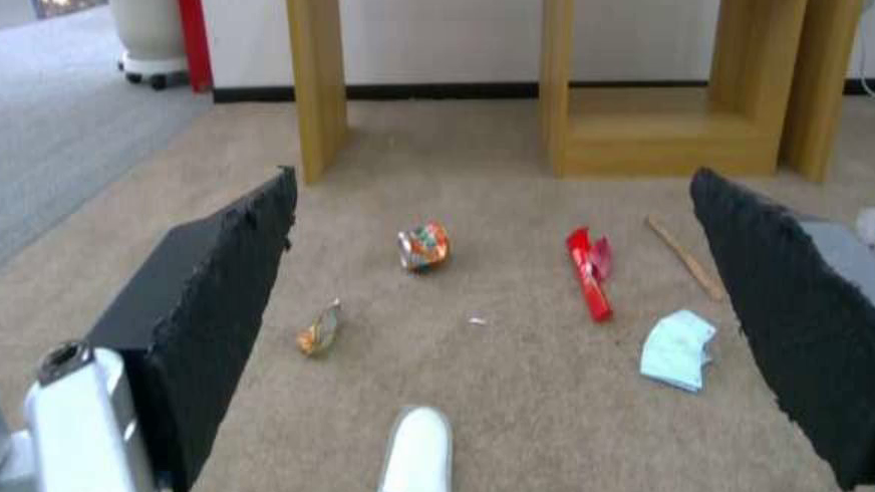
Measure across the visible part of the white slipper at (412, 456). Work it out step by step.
True size: about 8.2 cm
Endpoints: (386, 456), (451, 458)
Size in the image = sqrt((451 - 386)^2 + (458 - 456)^2) = 65 px
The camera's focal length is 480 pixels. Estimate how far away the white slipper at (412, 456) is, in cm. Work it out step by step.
Distance = focal length * true size / size in the image = 480 * 8.2 / 65 = 60.6 cm
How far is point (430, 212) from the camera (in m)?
1.16
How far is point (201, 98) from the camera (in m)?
1.93
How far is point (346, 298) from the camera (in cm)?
90.2
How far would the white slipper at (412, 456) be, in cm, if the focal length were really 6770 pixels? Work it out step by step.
Distance = focal length * true size / size in the image = 6770 * 8.2 / 65 = 854.1 cm
